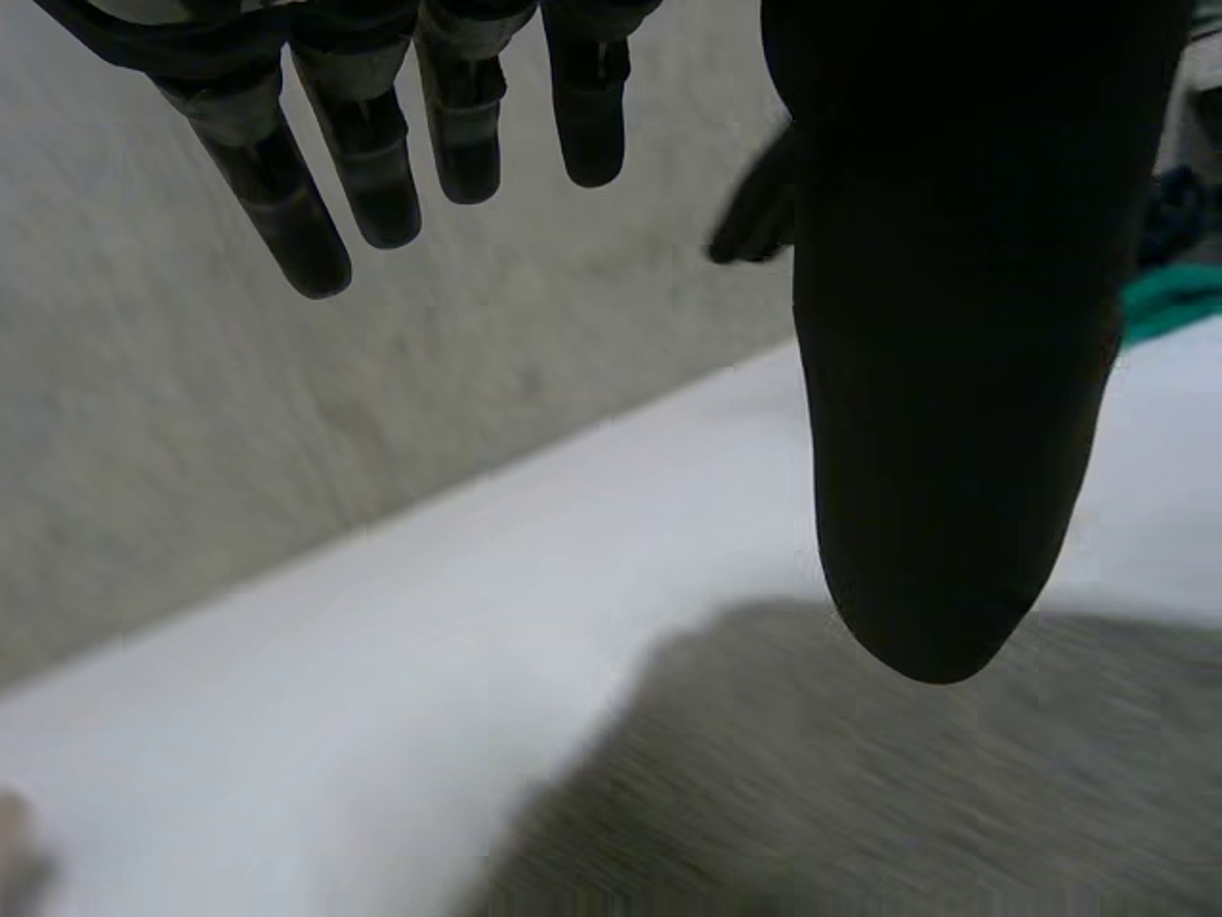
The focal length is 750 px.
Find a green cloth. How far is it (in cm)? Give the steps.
Pixel: (1173, 297)
Edges: (1160, 269), (1180, 327)
Size in the image = √((1180 - 1160)² + (327 - 269)²) = 61 px
True size ≈ 4.5 cm
Distance from the camera = focal length · true size / size in the image = 750 · 4.5 / 61 = 55.3 cm
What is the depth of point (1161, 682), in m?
0.247
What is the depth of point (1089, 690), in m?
0.253
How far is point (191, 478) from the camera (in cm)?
61.9
